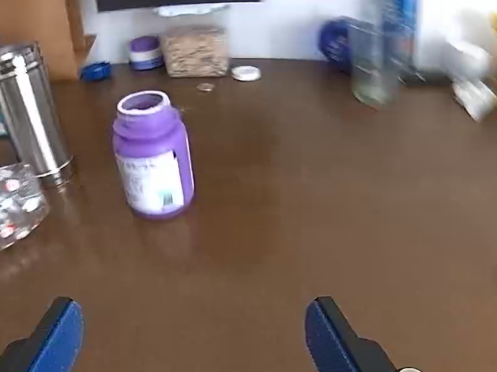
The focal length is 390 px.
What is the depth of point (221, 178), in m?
0.376
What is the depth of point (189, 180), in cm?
33.8
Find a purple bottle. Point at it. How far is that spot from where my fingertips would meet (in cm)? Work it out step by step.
Where the fingertips would meet: pixel (198, 305), depth ≈ 12.9 cm
Purple bottle: pixel (149, 131), depth ≈ 29.2 cm
Ahead = object depth - fingertip depth = 29.2 - 12.9 = 16.3 cm
Right of the fingertips ≈ -3.6 cm
Down from the fingertips ≈ -8.8 cm
Straight-line distance = √(ahead² + right² + down²) = √(16.3² + (-3.6)² + (-8.8)²) = 18.9 cm
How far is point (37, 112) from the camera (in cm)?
35.4
